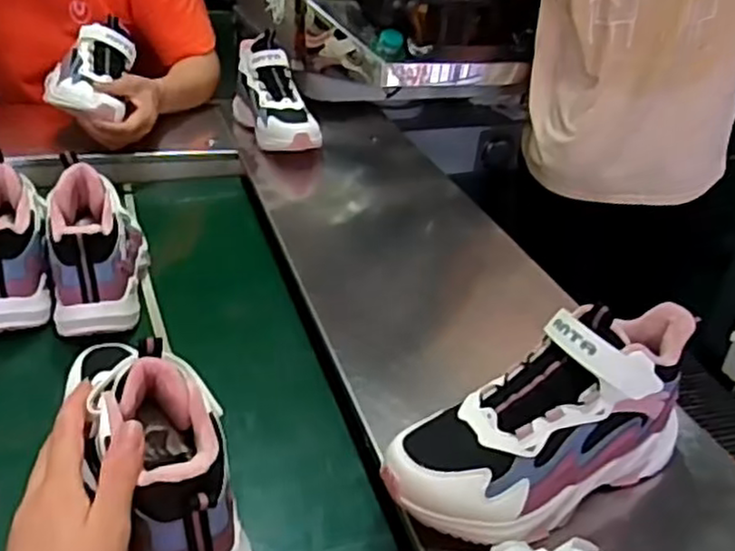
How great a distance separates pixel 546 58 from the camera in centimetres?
114.9

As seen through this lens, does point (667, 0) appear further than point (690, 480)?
Yes

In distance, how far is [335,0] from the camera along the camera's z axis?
3.790ft

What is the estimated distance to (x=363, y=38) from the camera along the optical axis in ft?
3.743

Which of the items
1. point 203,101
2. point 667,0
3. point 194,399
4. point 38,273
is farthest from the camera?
point 203,101

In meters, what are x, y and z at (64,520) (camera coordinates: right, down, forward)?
(-0.169, 0.137, 0.400)

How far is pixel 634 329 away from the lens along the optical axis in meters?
0.564

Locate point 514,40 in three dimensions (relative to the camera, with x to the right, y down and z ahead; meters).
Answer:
(0.257, -0.412, 1.228)

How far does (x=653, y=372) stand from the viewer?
1.653 ft

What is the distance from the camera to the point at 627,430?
1.704ft

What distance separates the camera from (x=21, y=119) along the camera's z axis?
1334 mm

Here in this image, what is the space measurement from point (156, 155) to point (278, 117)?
20.6 centimetres

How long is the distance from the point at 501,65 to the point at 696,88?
343 mm

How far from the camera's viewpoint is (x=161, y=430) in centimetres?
49.5

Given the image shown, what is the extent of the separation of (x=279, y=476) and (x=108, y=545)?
19.6 cm

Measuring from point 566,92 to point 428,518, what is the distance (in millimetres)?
844

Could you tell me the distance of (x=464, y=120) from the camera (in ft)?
5.259

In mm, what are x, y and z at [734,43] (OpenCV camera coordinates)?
(537, -340, 1015)

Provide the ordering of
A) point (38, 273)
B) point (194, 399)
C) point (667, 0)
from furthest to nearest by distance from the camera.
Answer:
point (667, 0), point (38, 273), point (194, 399)

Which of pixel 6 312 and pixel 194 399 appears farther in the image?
pixel 6 312

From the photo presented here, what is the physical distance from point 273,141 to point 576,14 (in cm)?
49.1

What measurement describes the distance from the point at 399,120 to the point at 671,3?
0.650 m
